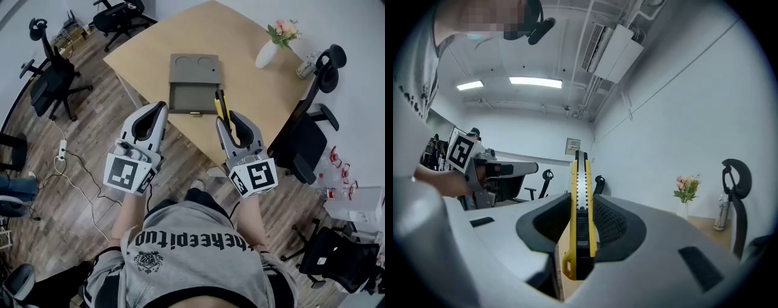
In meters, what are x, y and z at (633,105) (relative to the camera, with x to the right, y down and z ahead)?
(0.866, -0.796, 1.363)

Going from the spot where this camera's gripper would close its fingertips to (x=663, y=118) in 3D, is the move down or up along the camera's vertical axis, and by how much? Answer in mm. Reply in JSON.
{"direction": "up", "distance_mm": 432}

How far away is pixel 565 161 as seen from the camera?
2.892m

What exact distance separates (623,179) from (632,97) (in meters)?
1.459

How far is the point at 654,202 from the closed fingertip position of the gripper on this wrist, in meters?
1.196

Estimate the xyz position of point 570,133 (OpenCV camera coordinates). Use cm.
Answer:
(-45.7, -57.3, 302.9)

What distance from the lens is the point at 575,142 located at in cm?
302.1

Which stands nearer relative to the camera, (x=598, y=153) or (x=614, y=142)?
(x=614, y=142)

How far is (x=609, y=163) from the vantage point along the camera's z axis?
1.947 m

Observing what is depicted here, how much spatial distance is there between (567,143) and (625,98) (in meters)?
2.111

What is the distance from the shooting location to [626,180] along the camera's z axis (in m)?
1.341

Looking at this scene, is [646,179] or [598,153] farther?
[598,153]

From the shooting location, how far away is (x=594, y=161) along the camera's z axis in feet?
9.527

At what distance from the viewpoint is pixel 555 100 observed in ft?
8.666

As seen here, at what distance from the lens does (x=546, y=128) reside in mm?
2859

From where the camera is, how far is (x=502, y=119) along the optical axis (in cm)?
251.6

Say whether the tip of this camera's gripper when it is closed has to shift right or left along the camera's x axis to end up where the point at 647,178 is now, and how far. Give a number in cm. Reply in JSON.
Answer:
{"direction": "right", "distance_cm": 80.7}

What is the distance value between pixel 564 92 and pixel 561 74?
0.538 m

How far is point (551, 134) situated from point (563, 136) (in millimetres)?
368

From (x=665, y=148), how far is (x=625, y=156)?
69.8 cm

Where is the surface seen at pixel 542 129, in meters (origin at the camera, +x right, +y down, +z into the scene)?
(-1.368, -0.700, 2.824)

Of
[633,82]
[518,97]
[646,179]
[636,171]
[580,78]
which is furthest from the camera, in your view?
[518,97]

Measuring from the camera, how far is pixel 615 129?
1887 mm

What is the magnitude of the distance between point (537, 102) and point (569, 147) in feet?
5.899

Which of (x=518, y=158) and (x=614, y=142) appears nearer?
(x=614, y=142)

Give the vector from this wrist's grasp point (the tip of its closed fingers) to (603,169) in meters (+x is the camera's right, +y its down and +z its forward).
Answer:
(0.507, 0.424, 2.067)

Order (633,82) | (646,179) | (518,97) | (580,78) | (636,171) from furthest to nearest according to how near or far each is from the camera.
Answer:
1. (518,97)
2. (580,78)
3. (633,82)
4. (636,171)
5. (646,179)
